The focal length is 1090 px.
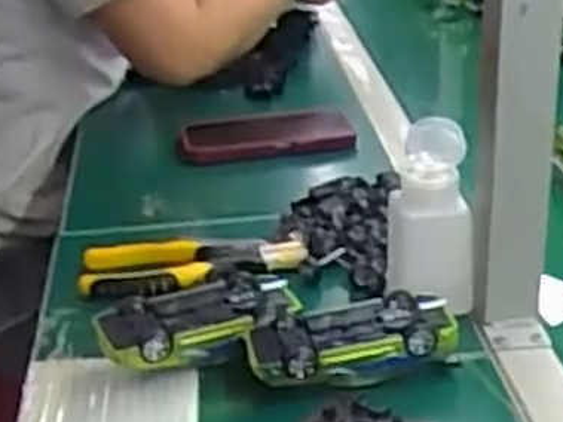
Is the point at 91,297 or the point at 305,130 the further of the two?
the point at 305,130

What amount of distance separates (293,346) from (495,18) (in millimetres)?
248

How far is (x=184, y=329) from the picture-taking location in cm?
69.0

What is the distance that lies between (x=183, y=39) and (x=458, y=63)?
0.600 metres

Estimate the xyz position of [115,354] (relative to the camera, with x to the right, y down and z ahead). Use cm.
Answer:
(-10.2, 8.9, 68.1)

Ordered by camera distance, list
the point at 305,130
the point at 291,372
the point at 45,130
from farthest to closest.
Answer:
1. the point at 45,130
2. the point at 305,130
3. the point at 291,372

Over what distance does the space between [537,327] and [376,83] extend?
2.073 feet

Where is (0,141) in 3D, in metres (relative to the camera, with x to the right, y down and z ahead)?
(-0.294, -0.072, 1.165)

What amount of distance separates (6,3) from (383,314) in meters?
0.632

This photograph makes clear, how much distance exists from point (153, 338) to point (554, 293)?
0.977 ft

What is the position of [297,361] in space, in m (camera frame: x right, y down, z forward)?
(0.010, 0.091, 0.659)

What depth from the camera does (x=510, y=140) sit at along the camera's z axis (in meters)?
0.745

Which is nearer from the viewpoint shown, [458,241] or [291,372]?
[291,372]

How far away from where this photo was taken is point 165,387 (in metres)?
0.696

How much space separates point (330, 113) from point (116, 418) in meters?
0.504

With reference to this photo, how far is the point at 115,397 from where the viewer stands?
69.6 centimetres

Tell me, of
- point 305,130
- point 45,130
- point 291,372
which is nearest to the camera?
point 291,372

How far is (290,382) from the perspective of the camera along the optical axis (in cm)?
66.9

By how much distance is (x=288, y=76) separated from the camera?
4.046ft

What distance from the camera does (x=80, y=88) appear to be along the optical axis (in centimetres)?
121.9

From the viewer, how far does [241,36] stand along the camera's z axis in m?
1.148

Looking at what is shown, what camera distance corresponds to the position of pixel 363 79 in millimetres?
1324

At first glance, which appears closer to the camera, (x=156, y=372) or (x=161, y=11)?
(x=156, y=372)
